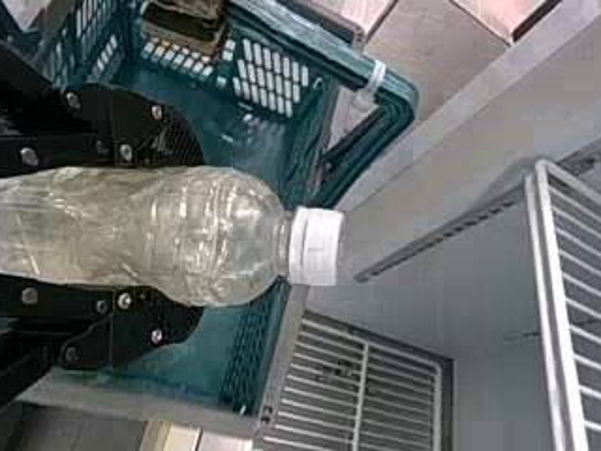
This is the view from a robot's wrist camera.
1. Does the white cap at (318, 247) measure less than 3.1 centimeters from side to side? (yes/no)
Yes.
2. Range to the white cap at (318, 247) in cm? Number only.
14.4
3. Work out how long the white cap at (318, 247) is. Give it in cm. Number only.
2.8
